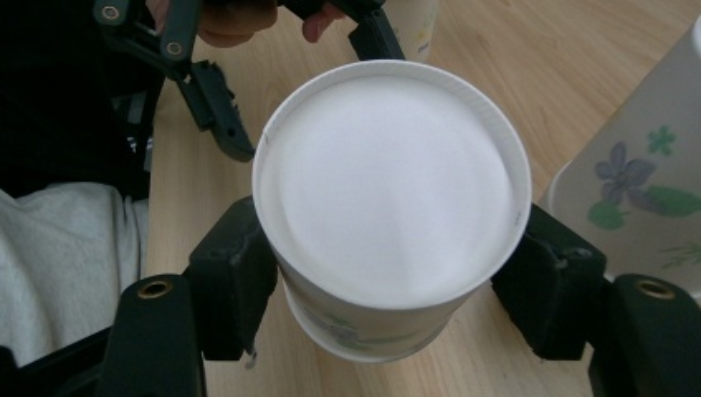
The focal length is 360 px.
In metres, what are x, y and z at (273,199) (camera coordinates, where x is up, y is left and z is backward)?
(0.000, 0.017, -0.078)

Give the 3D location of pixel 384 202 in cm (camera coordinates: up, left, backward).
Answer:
(-0.1, -0.7, -7.8)

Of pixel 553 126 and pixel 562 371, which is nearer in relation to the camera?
pixel 562 371

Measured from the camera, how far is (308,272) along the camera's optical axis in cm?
7.2

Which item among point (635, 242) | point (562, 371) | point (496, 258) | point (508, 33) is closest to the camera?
point (496, 258)

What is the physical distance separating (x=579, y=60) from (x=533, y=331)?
0.352 metres

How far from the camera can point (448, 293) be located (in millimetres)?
70

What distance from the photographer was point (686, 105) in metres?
0.096

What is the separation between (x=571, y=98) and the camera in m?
0.313

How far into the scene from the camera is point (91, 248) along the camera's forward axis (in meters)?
0.267

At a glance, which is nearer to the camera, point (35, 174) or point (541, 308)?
point (541, 308)

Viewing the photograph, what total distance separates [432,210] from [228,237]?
4.3cm

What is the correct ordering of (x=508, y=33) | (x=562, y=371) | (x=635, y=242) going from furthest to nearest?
(x=508, y=33)
(x=562, y=371)
(x=635, y=242)

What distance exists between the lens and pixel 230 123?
0.455 feet

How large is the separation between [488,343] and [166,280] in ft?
0.668

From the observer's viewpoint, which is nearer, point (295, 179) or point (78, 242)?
point (295, 179)

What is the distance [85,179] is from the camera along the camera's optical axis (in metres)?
0.329

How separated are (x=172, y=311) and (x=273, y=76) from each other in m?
0.351

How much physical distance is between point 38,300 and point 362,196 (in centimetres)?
25.4

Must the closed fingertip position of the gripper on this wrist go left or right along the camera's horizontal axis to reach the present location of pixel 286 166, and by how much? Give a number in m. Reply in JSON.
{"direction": "left", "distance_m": 0.023}

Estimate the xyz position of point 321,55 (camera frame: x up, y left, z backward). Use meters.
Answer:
(0.154, 0.030, -0.387)

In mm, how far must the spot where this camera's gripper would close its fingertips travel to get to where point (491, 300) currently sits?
155

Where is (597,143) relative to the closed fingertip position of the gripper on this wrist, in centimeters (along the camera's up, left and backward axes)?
(2.7, -8.1, -1.7)

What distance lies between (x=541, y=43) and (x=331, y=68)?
21.2 centimetres

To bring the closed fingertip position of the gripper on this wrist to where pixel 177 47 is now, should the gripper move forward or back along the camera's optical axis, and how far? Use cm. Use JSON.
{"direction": "forward", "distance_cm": 2.6}

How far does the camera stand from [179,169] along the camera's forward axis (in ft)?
1.059

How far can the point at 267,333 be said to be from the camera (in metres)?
0.237
